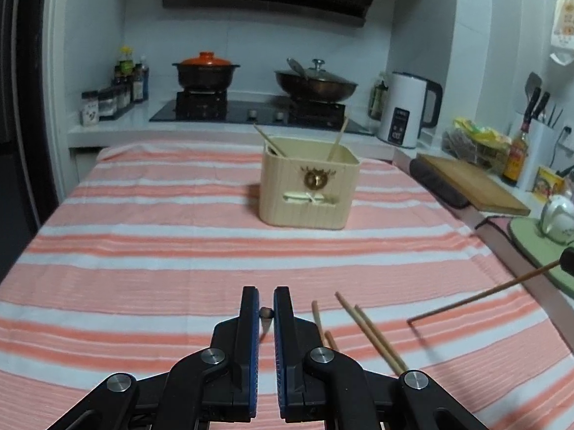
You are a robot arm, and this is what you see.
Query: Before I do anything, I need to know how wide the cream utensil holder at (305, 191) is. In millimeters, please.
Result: Around 160 mm, I'd say.
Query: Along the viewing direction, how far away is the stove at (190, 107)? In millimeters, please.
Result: It's 1000 mm away.
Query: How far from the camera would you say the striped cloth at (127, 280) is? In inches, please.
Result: Its depth is about 14.6 in.
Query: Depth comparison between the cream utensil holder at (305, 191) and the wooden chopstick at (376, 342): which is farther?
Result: Looks like the cream utensil holder.
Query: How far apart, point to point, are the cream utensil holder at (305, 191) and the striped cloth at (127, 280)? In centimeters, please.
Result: Straight line: 30.7 cm.
